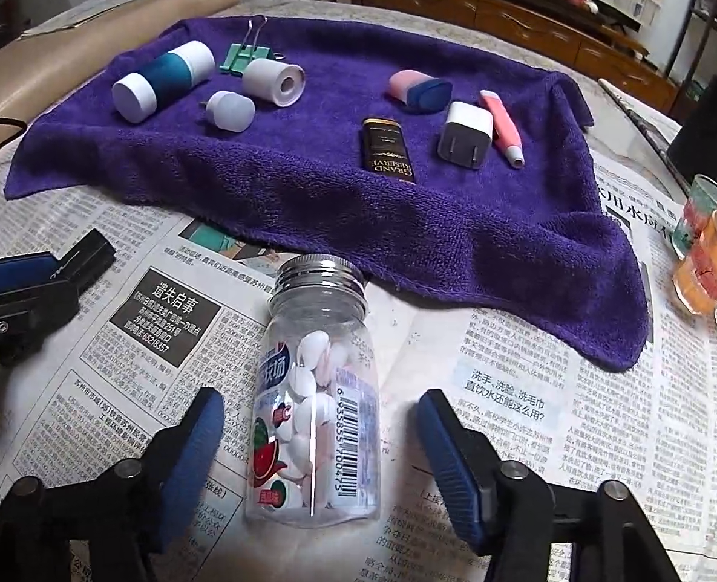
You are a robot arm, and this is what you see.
### Find the depth of the newspaper-covered counter at x=616, y=463. I need it in inches.
4.4 in

### Find the depth of the white-and-teal cylindrical container at x=163, y=79. I need it in inches.
7.6 in

### Find the depth of the white charger plug at x=463, y=135. I need it in inches.
6.9 in

### Find the depth of the small rounded white plug at x=229, y=110. I need it in inches.
7.1 in

### Find the depth of the black-and-gold lighter at x=388, y=150. I need it in inches.
6.9 in

### Find the depth of the purple towel at x=314, y=179. I need it in inches.
5.1 in

### Need to know how much deeper the green binder clip at x=244, y=55 is than the white roll at x=271, y=80. I need it in inches.
1.6 in

### Is the pink-and-blue eraser at x=420, y=91 nearer the camera than the spot at pixel x=360, y=532, or is it the reverse?
the spot at pixel x=360, y=532

